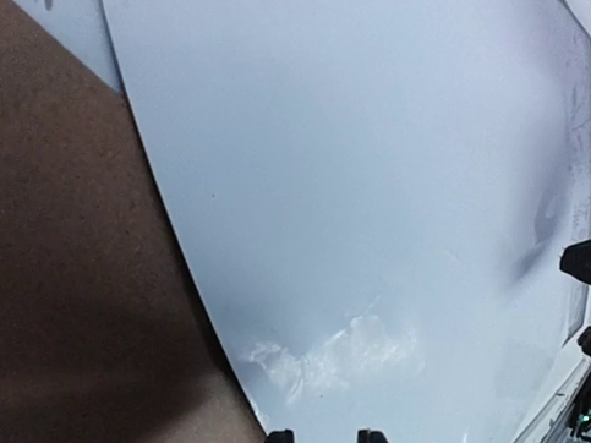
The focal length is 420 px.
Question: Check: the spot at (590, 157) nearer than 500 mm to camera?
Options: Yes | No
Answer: Yes

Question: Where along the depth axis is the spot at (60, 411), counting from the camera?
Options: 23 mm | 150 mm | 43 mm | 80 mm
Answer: 80 mm

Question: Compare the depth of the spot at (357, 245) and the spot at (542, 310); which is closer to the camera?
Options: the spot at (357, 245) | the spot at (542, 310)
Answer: the spot at (357, 245)

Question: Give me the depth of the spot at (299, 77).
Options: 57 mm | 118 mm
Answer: 118 mm

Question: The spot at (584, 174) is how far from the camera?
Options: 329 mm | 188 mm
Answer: 329 mm

